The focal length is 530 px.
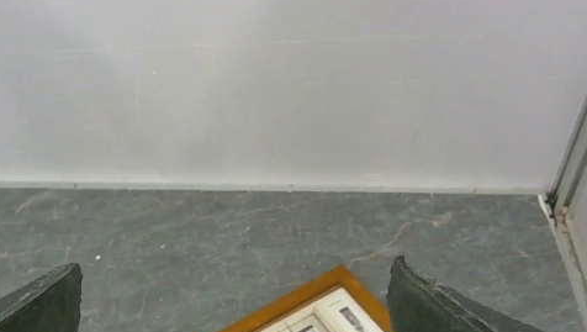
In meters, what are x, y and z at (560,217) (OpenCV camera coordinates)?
(0.371, 0.074, 0.780)

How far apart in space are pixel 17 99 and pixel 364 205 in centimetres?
56.7

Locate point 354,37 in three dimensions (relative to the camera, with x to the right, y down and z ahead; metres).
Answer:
(0.075, -0.162, 0.707)

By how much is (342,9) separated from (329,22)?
0.074 ft

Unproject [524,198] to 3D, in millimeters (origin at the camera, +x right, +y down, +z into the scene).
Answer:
(329, 48, 799)

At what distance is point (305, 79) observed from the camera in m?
0.751

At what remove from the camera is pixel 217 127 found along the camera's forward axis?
0.817 m

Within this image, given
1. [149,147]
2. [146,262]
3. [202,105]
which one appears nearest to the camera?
[146,262]

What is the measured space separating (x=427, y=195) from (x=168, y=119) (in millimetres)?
407

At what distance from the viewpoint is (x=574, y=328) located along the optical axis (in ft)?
2.073

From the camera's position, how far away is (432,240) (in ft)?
2.456

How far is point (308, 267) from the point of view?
72.5 centimetres

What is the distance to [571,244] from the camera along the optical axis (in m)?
0.737

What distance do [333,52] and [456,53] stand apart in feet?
0.503

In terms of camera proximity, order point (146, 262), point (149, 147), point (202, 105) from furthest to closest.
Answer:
1. point (149, 147)
2. point (202, 105)
3. point (146, 262)

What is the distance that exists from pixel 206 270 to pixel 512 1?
19.87 inches

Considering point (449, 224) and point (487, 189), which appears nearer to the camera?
point (449, 224)

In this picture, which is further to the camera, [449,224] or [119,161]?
[119,161]

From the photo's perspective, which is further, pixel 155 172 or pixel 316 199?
pixel 155 172

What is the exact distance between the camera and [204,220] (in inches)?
31.67

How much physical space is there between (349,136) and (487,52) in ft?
0.692

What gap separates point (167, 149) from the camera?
855mm

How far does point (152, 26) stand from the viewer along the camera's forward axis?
723mm
